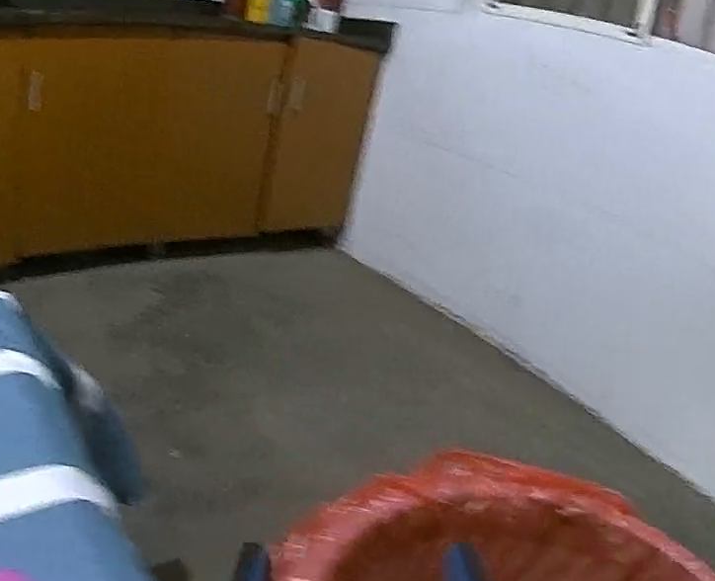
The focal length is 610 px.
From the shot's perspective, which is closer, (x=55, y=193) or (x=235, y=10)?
(x=55, y=193)

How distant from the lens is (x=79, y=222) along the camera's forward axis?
5.392 feet

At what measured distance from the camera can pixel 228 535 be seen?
90.7 cm

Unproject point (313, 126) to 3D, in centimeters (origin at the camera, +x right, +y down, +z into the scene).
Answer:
(-14.6, -55.9, 200.9)

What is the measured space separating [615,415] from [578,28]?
106.0cm

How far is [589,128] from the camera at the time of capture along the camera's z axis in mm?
1496

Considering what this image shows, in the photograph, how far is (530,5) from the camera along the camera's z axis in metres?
1.813

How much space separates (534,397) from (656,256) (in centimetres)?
49.7

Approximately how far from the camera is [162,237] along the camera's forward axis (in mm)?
1847

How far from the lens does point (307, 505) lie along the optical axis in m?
1.013

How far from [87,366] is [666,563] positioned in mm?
1251

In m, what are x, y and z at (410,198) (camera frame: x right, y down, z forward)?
(0.174, -0.313, 2.020)

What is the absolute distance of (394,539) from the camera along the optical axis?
30.2 cm

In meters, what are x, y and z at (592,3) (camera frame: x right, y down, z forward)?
(0.712, -0.933, 1.657)

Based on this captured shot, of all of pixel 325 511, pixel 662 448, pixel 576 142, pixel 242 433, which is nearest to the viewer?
pixel 325 511

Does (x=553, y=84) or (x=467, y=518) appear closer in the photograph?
(x=467, y=518)

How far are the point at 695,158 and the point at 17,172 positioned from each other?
1721 millimetres

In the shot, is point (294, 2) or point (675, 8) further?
point (294, 2)

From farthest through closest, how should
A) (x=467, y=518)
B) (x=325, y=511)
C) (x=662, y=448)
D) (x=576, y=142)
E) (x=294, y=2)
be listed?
(x=294, y=2), (x=576, y=142), (x=662, y=448), (x=467, y=518), (x=325, y=511)

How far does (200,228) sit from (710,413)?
1.572 meters

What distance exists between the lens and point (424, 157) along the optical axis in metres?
1.960

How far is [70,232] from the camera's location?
163.6cm

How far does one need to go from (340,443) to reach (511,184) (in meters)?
0.933
